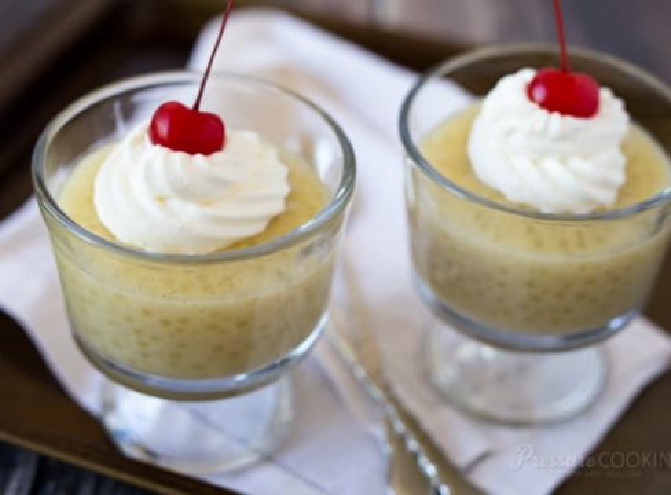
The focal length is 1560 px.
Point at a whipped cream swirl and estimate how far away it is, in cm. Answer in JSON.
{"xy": [190, 193], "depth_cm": 42.8}
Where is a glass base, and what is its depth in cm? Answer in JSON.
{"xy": [200, 428], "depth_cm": 48.7}
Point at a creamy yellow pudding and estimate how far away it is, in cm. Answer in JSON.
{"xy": [197, 292], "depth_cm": 41.7}
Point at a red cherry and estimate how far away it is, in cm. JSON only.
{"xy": [187, 129], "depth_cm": 42.9}
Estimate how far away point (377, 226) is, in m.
0.560
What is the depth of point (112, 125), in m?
0.478
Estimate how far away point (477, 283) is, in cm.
46.8
